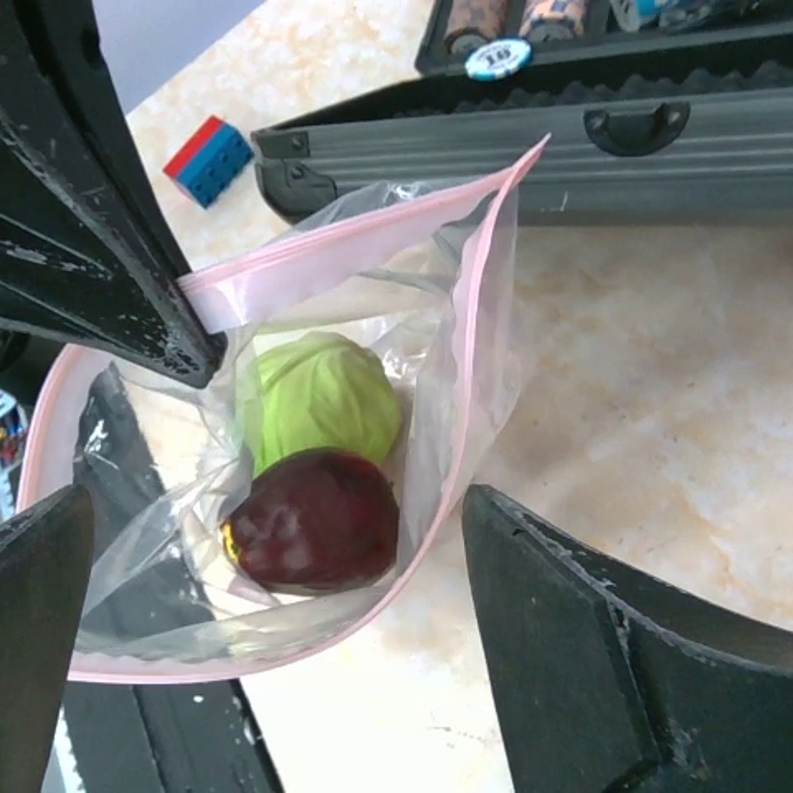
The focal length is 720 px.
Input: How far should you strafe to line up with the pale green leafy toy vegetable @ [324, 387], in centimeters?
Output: 1.9 cm right
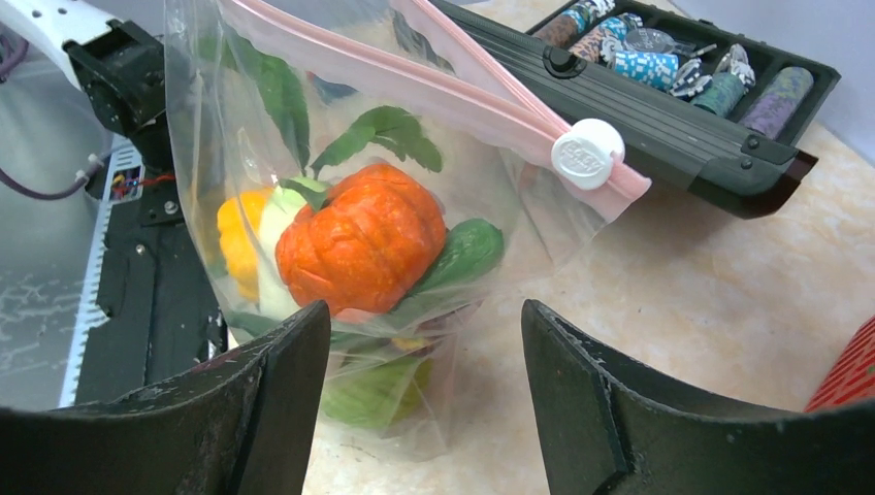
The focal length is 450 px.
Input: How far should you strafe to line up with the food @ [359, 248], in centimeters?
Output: 2.8 cm left
